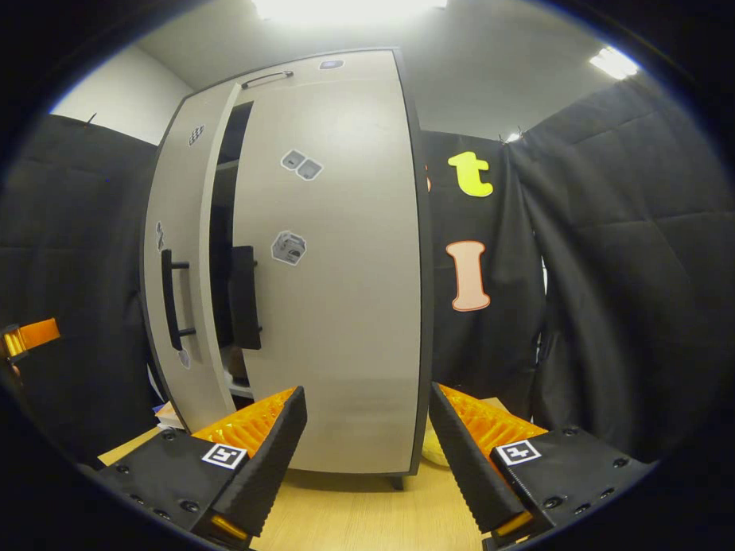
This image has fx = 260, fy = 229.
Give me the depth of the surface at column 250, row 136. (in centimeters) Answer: 29.9 cm
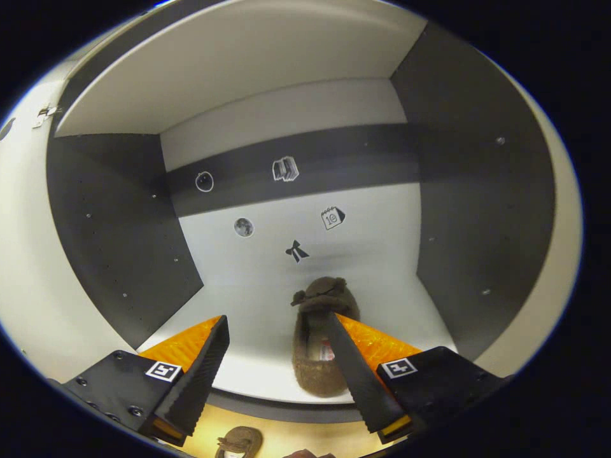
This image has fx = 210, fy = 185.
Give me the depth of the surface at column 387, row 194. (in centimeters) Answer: 33.3 cm
